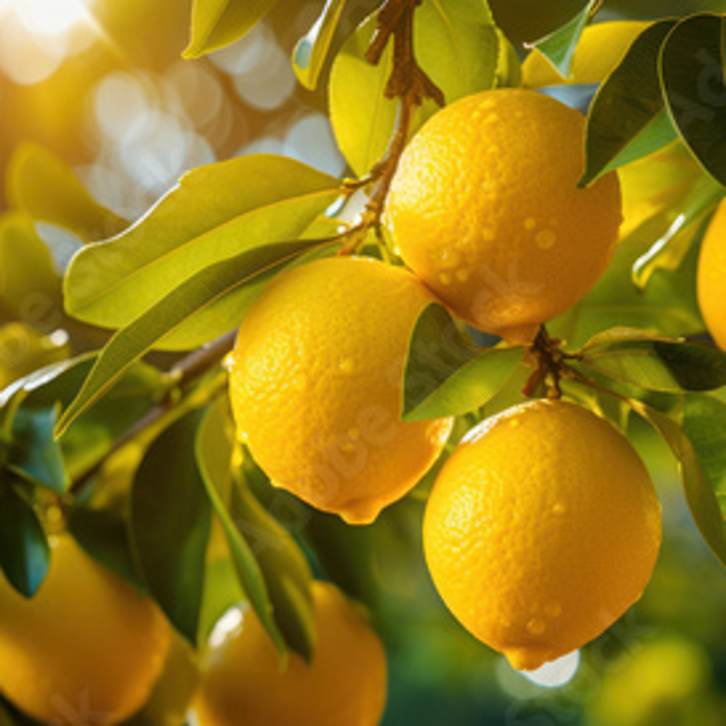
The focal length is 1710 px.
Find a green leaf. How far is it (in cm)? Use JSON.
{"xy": [195, 238], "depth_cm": 52.3}
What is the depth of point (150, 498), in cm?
62.3
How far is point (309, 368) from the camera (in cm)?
46.2
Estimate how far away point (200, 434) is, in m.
0.603
